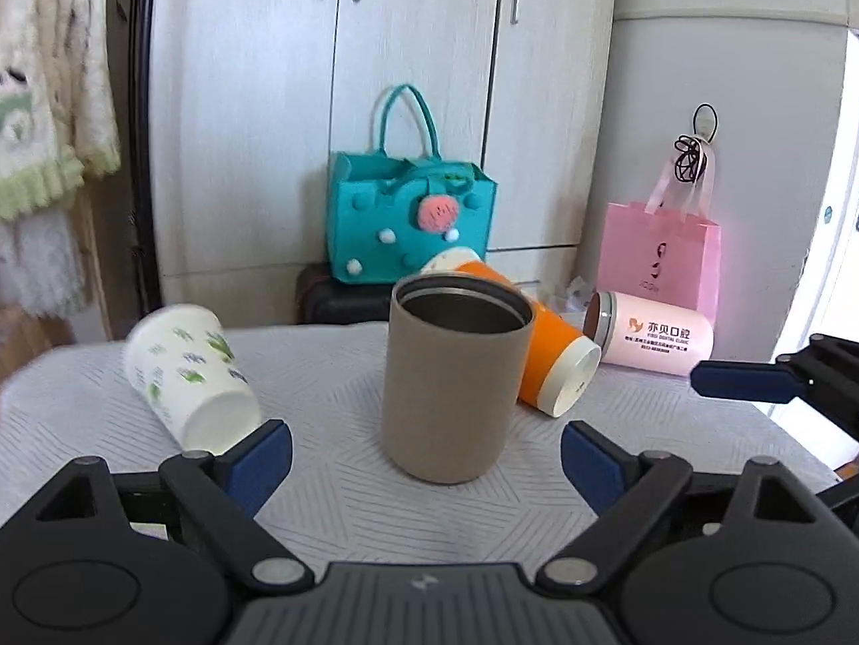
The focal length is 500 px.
Operator: Is the 1.7 inches opening of the gripper too small for the tan steel tumbler? Return a boolean.
Robot: true
Operator: From the camera's view, to reach the tan steel tumbler, which way must the pink bag at pixel (661, 255) travel horizontally?
Robot: left
Operator: Is the pink bottle on the right-hand or left-hand side of the leaf-print paper cup in this picture?
Robot: right
Operator: to bring the tan steel tumbler to the pink bottle, closer to camera or farther from camera?
Robot: farther
Operator: Okay, so there's the pink bottle. Is the pink bag at pixel (661, 255) farther from the camera than that, or closer?
Robot: farther
